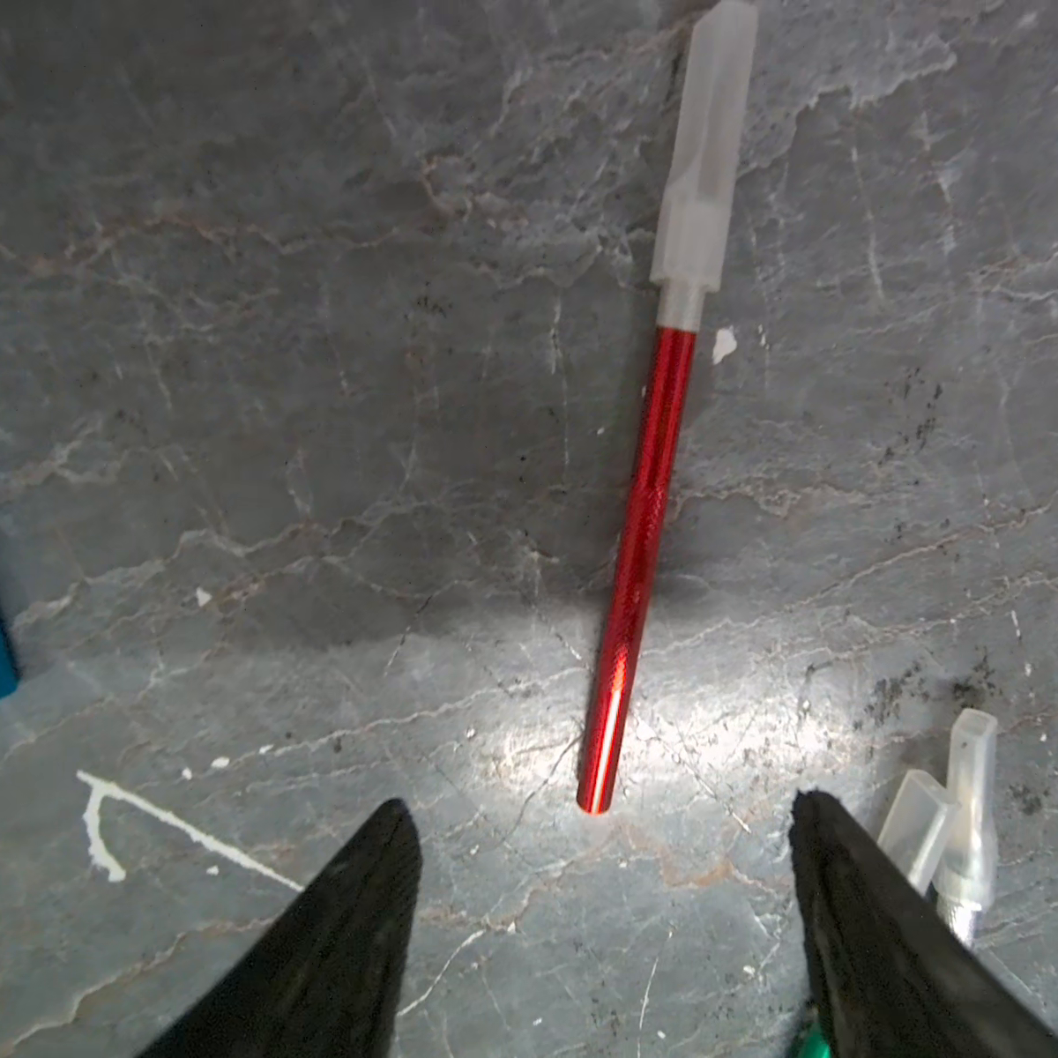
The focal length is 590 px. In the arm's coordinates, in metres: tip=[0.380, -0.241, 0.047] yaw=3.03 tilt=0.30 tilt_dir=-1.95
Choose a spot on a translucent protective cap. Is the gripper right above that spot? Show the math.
Translucent protective cap: at (922, 817)
Spot straight below the gripper: (596, 740)
Offset right in the picture ≈ 0.070 m
Offset up in the picture ≈ -0.018 m
Picture right, in the arm's axes = (cos(yaw), sin(yaw)) = (cos(3.03), sin(3.03)) = (-0.994, 0.111)
Picture up, in the arm's axes = (-sin(yaw), cos(yaw)) = (-0.111, -0.994)
Move = offset right × picture right + offset up × picture up = 0.070 × (-0.994, 0.111) + (-0.018) × (-0.111, -0.994) = (-0.068, 0.026) m
Target = tip + move = (0.380, -0.241) + (-0.068, 0.026) = (0.312, -0.215) m
Distance to move = √((-0.068)² + 0.026²) = 0.073 m
Lined up (within 0.02 m)? 0.073 ≥ 0.02, so no
